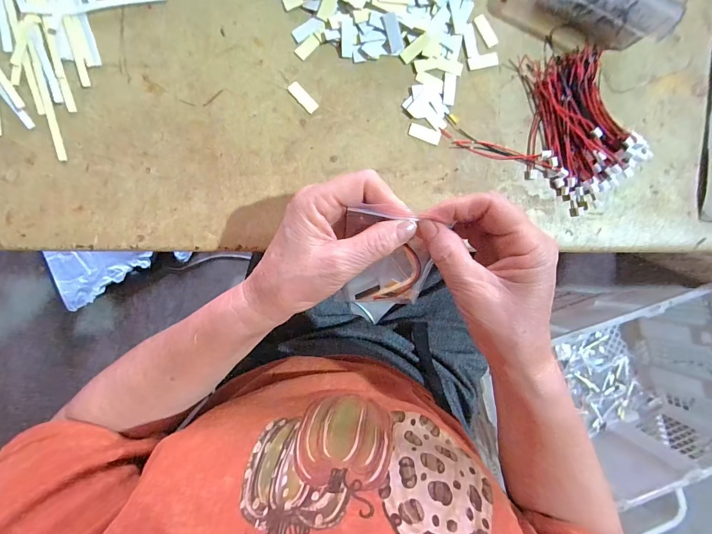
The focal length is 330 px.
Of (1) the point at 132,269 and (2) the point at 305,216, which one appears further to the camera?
(1) the point at 132,269

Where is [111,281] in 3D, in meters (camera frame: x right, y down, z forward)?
(-0.683, 0.040, 0.921)

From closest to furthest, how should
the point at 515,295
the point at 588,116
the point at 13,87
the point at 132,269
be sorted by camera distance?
1. the point at 515,295
2. the point at 13,87
3. the point at 588,116
4. the point at 132,269

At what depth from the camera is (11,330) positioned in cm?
91.3

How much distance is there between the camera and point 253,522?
192mm

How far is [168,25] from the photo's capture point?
0.269 m

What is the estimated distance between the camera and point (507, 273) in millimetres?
197

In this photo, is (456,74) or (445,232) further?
(456,74)

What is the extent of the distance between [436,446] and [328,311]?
9.88 inches

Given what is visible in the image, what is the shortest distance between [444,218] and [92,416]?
1.035 feet

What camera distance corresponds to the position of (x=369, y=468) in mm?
242

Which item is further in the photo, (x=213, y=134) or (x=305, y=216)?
(x=213, y=134)

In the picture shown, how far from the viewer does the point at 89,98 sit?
261 mm

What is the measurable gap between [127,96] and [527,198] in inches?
13.94

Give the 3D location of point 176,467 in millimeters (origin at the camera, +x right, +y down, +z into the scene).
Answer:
(-117, 130, 214)

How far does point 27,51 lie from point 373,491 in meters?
0.417

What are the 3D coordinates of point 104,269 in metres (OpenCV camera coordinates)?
(-0.703, 0.007, 0.921)

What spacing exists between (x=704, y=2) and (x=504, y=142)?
0.249 meters

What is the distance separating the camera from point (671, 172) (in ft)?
1.067

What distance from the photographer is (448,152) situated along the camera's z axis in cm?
29.6

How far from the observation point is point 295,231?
0.688ft

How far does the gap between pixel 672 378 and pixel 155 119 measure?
109.4cm

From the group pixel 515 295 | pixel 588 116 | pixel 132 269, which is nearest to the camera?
pixel 515 295
